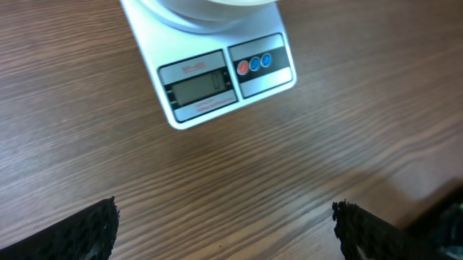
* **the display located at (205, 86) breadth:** 1.9 cm.
